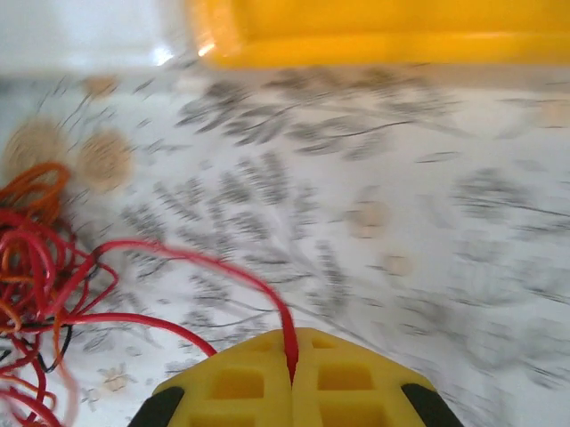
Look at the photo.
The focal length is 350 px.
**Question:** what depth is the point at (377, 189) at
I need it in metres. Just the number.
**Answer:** 0.125

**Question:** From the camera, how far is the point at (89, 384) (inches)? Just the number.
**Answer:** 6.1

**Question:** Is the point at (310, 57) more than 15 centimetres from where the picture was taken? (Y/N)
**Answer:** N

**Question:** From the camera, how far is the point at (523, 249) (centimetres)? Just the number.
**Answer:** 11.2

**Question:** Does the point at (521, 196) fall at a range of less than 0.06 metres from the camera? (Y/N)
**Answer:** N

